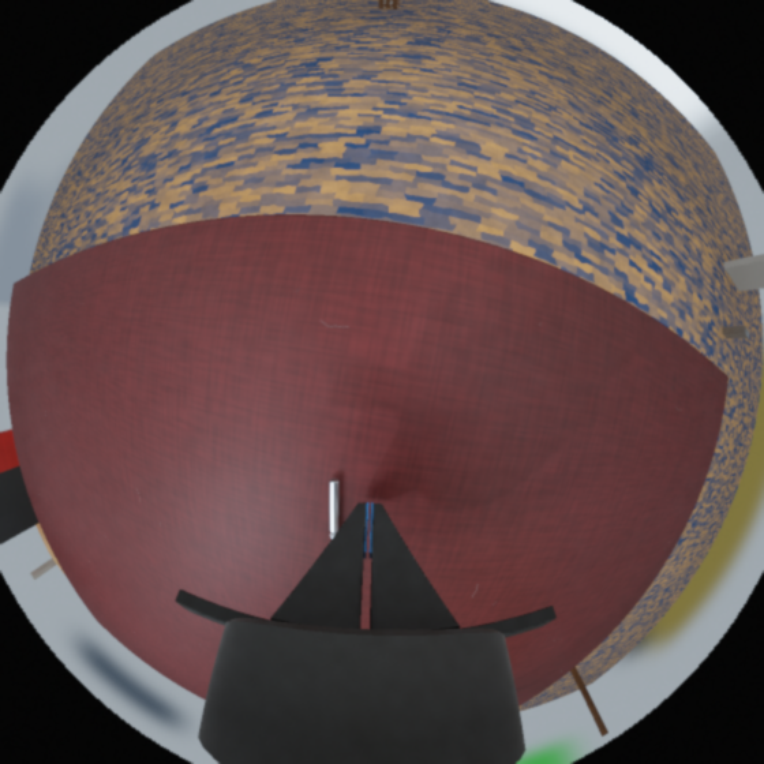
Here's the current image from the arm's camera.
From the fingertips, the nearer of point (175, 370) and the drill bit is the drill bit.
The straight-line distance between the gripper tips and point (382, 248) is 11.3 cm.
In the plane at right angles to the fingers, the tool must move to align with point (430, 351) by 2.5 cm to the right and 6.3 cm up.
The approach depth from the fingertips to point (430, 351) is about 2.6 cm.
